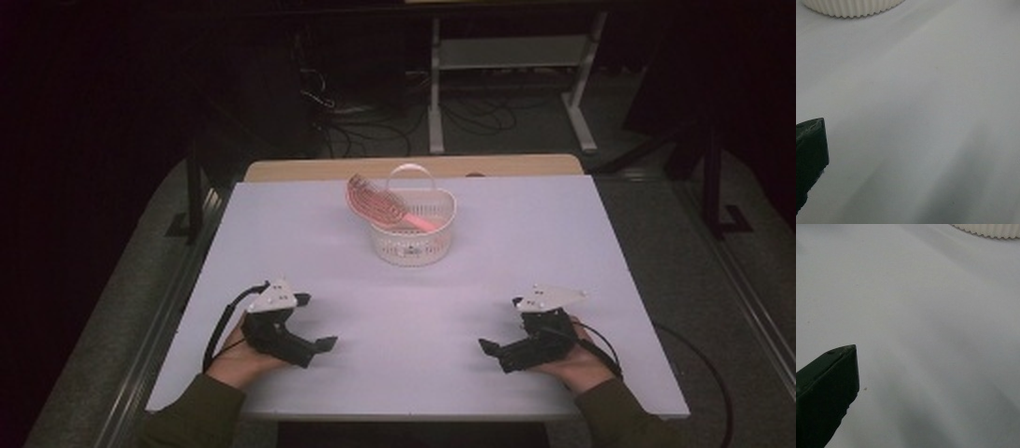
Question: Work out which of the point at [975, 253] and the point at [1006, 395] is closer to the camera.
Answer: Comparing how far the point at [975, 253] and the point at [1006, 395] are from the camera, the nearer is the point at [1006, 395].

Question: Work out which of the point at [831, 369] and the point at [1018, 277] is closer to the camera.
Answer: Comparing how far the point at [831, 369] and the point at [1018, 277] are from the camera, the nearer is the point at [831, 369].

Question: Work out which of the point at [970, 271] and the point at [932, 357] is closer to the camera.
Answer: Comparing how far the point at [970, 271] and the point at [932, 357] are from the camera, the nearer is the point at [932, 357].

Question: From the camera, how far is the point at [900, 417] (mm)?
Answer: The point at [900, 417] sits 117 millimetres from the camera.

